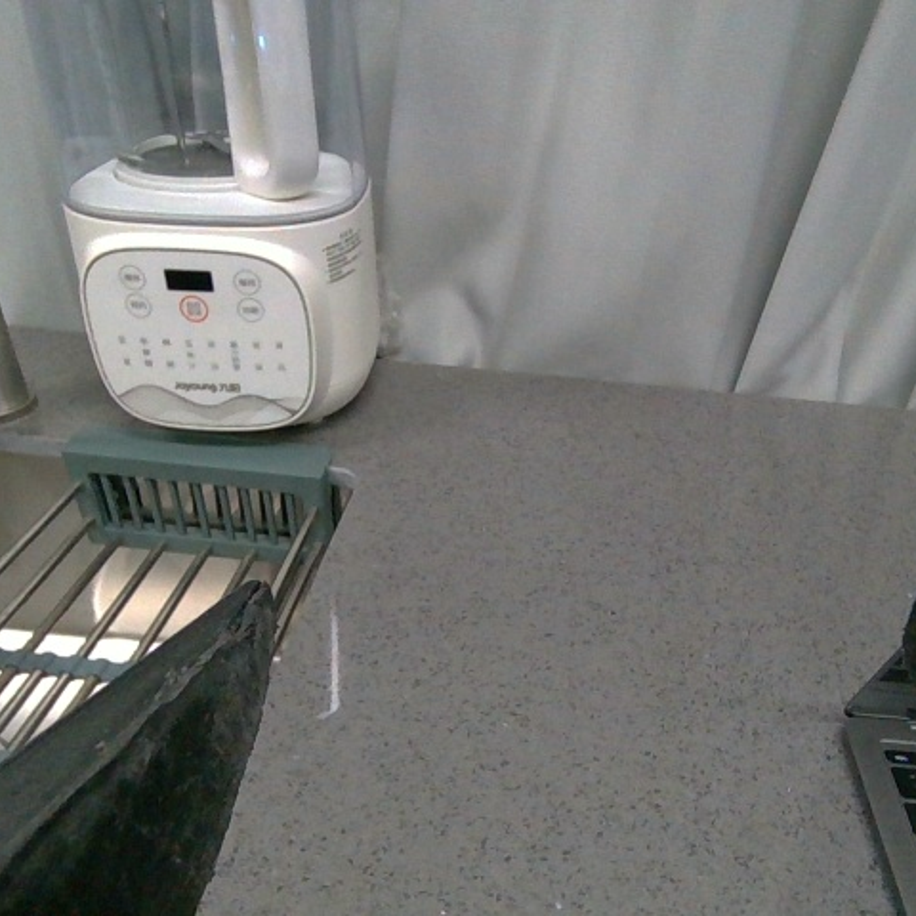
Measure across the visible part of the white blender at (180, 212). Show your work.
Real size ~ 19.9 cm
Opposite edges: (68, 225), (368, 192)
Size in the image = sqrt((368 - 68)**2 + (225 - 192)**2) = 302 px
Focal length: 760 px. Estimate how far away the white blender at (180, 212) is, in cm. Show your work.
Depth = focal length * real size / size in the image = 760 * 19.9 / 302 = 50.1 cm
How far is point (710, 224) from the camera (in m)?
0.614
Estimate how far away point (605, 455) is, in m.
0.601
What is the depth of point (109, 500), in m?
0.579
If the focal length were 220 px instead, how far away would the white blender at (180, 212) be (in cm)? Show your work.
Depth = focal length * real size / size in the image = 220 * 19.9 / 302 = 14.5 cm
